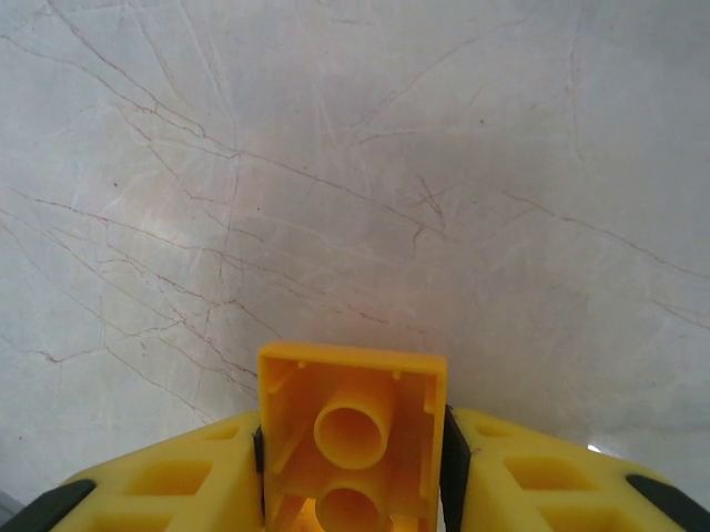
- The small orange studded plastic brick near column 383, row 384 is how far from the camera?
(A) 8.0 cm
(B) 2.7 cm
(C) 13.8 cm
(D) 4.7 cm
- (A) 8.0 cm
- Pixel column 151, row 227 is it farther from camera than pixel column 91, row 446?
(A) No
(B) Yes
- (A) No
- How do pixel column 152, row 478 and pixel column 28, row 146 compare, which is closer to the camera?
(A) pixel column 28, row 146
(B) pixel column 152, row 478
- (B) pixel column 152, row 478
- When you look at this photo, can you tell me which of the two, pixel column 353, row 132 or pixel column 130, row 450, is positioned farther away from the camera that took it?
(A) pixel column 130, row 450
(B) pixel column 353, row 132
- (A) pixel column 130, row 450
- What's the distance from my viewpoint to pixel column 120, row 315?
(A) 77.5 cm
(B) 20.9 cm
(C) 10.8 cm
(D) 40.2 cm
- (C) 10.8 cm
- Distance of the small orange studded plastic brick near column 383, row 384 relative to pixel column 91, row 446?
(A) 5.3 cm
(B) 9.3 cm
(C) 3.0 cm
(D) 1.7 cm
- (B) 9.3 cm
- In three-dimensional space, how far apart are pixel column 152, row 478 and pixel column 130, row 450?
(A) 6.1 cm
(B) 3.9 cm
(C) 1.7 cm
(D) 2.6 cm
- (A) 6.1 cm
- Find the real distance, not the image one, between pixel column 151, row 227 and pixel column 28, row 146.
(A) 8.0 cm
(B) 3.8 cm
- (B) 3.8 cm
